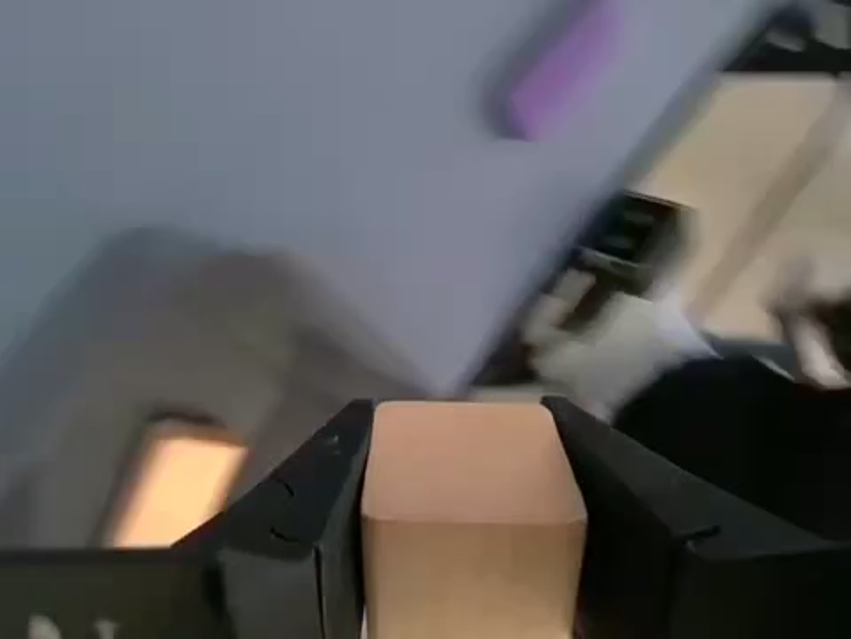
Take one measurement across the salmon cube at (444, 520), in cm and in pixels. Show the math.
Real size: about 2.8 cm
Edges: (362, 520), (585, 520)
Size in pixels = 585 - 362 = 223 px
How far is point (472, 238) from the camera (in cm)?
28.3
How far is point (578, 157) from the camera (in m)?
0.309
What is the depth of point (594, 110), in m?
0.304
